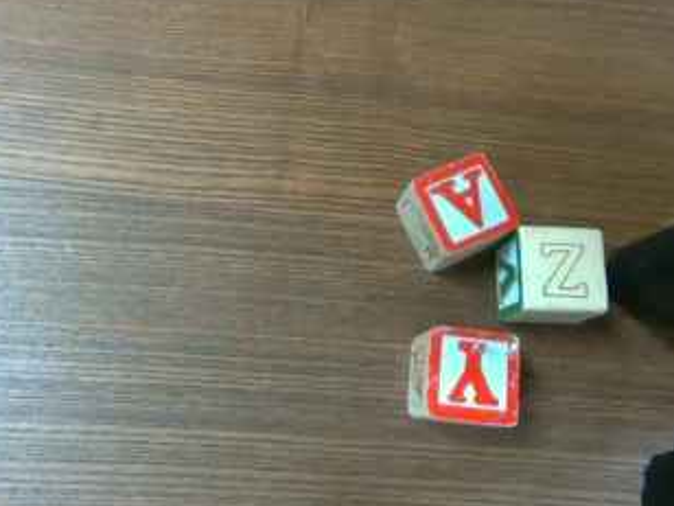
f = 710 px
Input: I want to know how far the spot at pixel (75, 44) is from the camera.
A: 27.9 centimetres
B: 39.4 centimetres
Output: A
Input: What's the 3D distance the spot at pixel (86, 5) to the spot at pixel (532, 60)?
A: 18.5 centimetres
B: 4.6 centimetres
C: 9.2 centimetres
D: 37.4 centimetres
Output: A
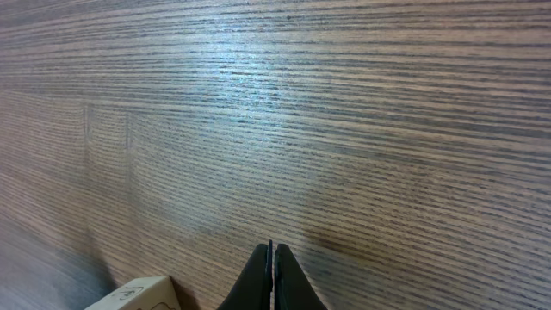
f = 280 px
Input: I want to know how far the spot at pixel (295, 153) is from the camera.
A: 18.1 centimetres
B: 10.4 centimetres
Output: B
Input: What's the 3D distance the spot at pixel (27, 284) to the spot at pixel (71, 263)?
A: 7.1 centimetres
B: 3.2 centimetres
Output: A
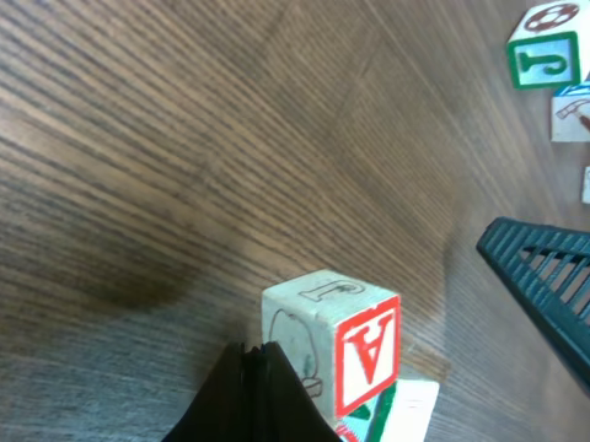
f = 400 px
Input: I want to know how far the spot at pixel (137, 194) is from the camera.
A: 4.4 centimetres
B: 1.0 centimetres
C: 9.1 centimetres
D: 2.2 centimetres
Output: C
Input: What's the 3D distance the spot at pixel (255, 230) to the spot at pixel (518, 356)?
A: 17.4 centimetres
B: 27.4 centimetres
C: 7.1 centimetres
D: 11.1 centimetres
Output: B
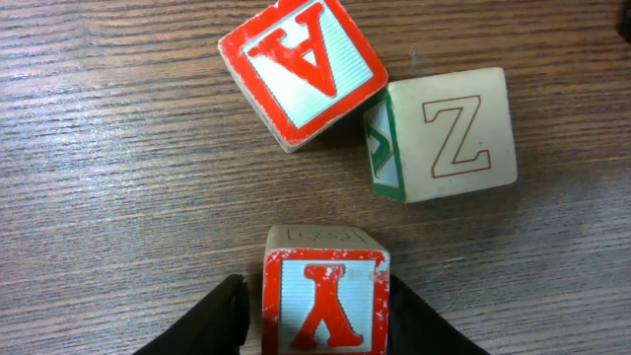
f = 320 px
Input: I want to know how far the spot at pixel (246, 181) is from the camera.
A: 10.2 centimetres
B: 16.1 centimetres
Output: A
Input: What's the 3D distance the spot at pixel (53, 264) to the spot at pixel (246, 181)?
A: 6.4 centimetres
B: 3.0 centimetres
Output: A
